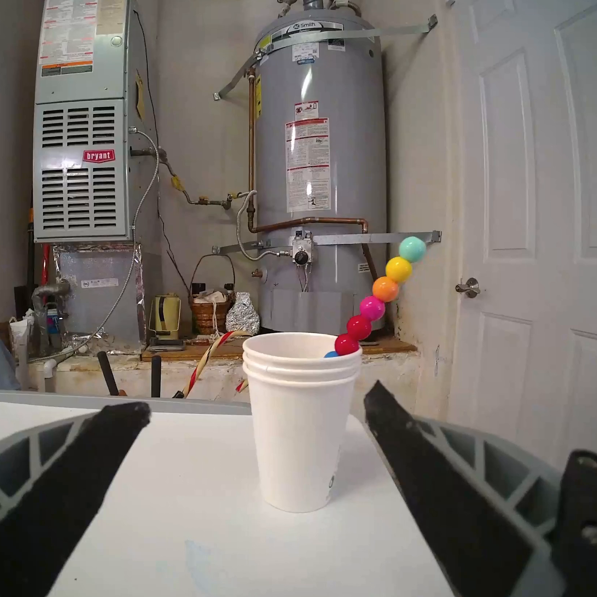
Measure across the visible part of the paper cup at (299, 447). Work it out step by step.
Actual span ≈ 14.1 cm
Opposite edges: (298, 512), (302, 332)
Span in pixels = sqrt((302 - 298)^2 + (512 - 332)^2) = 180 px
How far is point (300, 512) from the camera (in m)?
0.258
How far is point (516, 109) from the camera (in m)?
0.904
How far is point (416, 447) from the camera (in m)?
0.084
